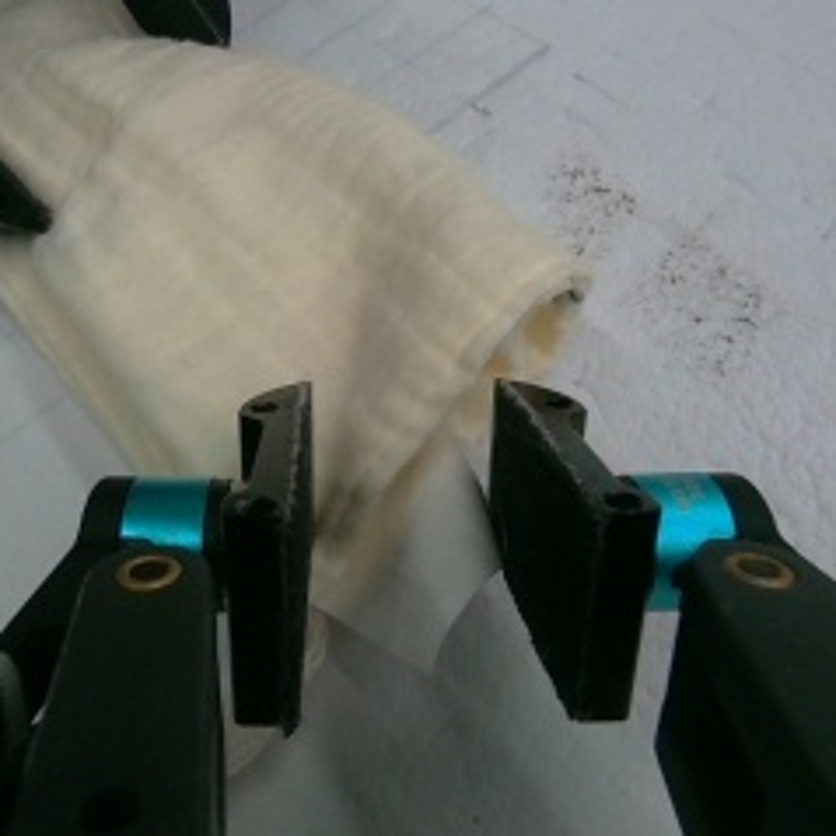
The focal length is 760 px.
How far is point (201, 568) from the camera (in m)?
0.067
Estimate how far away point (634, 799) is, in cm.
9.7
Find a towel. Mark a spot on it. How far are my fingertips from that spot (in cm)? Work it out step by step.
Where the fingertips would meet: at (384, 463), depth ≈ 11.2 cm
Towel: at (278, 250), depth ≈ 12.6 cm
Ahead = object depth − fingertip depth = 12.6 − 11.2 = 1.4 cm
Right of the fingertips ≈ -1.6 cm
Down from the fingertips ≈ -3.4 cm
Distance = √(ahead² + right² + down²) = √(1.4² + (-1.6)² + (-3.4)²) = 4.0 cm
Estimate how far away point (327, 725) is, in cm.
10.6
